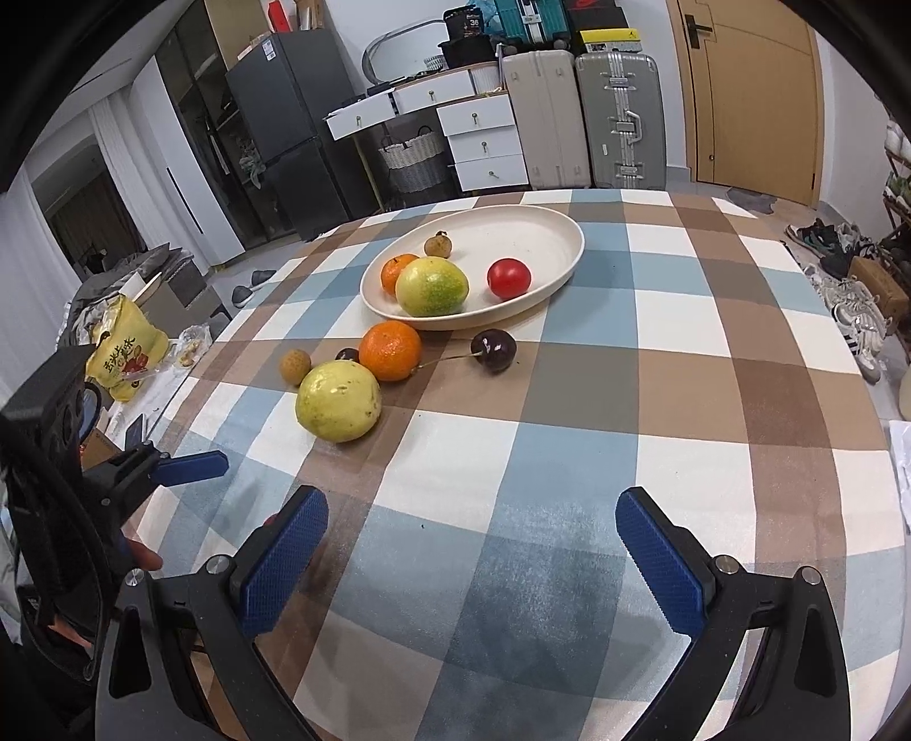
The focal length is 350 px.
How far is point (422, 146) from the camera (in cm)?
159.1
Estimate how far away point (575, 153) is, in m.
1.368
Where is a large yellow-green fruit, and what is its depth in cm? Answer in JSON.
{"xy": [336, 404], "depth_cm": 20.0}
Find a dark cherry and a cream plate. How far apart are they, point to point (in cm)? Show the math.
Dark cherry: pixel (495, 348), depth ≈ 22.9 cm
Cream plate: pixel (542, 237), depth ≈ 33.8 cm
Offset in the image plane ≈ 14.7 cm
Depth offset = 33.8 - 22.9 = 10.9 cm
Straight-line distance = √(offset in the image plane² + depth offset²) = √(14.7² + 10.9²) = 18.3 cm
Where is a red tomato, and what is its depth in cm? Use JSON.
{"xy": [507, 276], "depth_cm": 26.4}
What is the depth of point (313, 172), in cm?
177.6
